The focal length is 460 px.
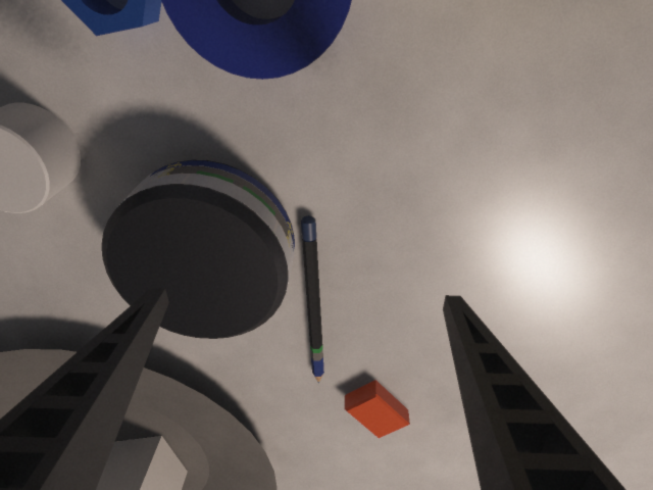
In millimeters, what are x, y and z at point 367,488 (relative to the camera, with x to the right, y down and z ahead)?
(32, 186, 349)

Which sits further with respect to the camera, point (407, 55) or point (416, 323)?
point (416, 323)

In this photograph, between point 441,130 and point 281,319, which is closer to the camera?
point 441,130

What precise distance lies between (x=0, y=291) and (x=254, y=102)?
192 mm

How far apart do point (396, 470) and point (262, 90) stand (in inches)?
11.04

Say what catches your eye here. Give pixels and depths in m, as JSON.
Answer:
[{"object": "cube", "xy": [142, 467], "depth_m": 0.302}, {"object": "pencil", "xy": [312, 294], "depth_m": 0.243}, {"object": "cylinder", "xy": [34, 157], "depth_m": 0.187}, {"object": "block", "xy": [377, 409], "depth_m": 0.280}, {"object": "can", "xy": [202, 248], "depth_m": 0.197}]

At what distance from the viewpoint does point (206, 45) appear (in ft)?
0.552

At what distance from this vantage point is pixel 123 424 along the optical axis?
31.7 cm

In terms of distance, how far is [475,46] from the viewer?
0.181 m

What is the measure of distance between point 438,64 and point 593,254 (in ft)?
0.410

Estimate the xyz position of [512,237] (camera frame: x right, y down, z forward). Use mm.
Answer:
(92, -4, 226)

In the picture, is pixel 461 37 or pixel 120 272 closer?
pixel 461 37

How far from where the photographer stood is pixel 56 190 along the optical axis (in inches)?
8.05

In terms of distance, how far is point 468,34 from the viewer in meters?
0.179

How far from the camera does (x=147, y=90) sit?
197mm

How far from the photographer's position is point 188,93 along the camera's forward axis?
7.76 inches

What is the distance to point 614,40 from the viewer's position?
0.177 m

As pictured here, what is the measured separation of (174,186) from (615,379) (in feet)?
0.888
